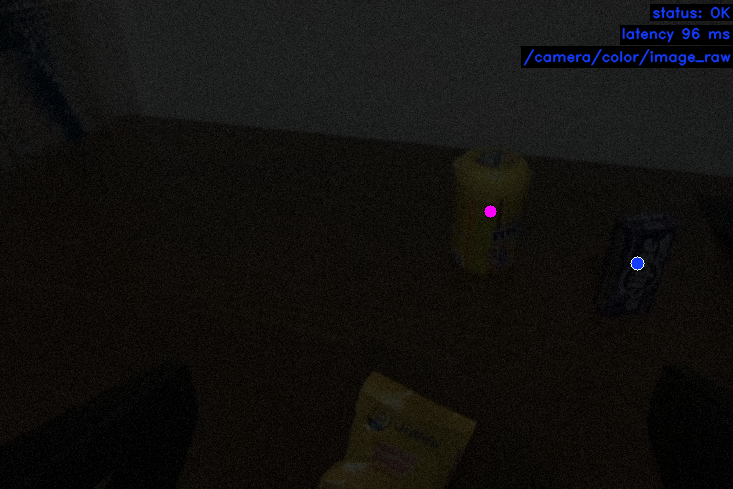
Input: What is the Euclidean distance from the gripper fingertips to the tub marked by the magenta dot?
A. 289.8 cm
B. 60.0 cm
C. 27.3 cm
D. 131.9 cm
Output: C
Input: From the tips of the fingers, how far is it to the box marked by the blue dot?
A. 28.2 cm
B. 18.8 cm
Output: A
